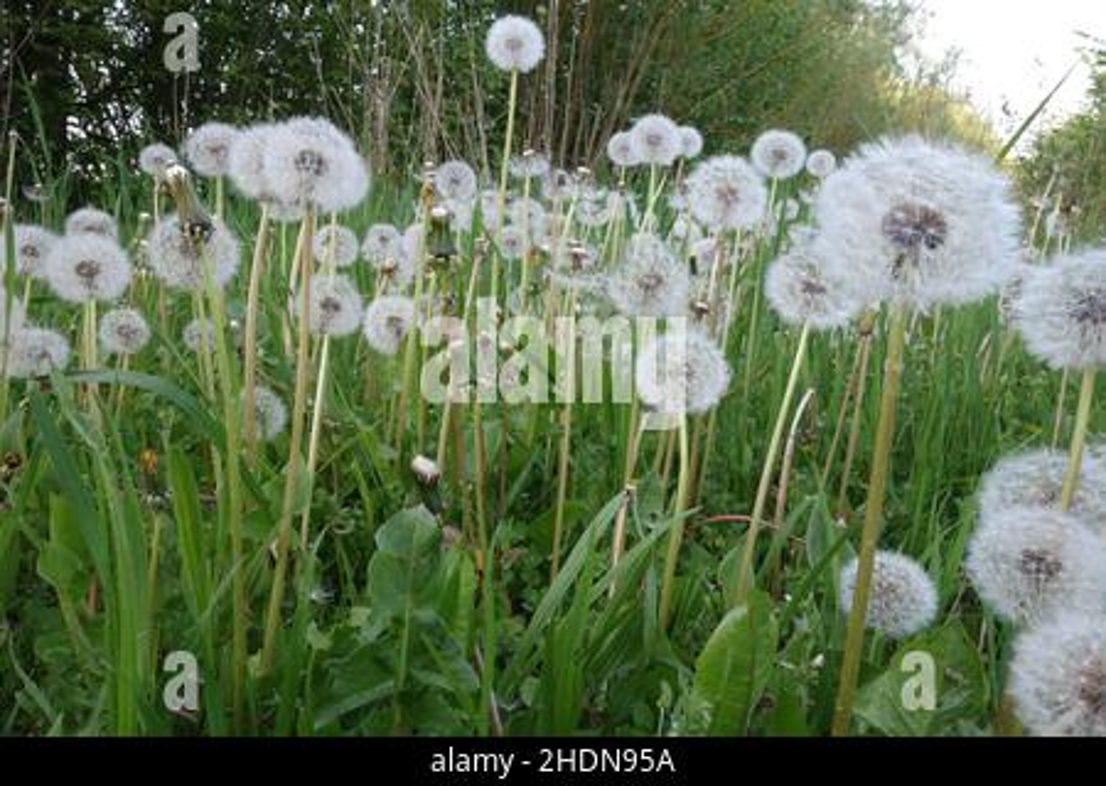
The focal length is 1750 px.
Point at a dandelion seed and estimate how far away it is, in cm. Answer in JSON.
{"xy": [920, 224], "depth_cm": 41.1}
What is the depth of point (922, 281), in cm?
41.2
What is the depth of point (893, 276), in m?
0.414
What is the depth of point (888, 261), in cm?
41.1
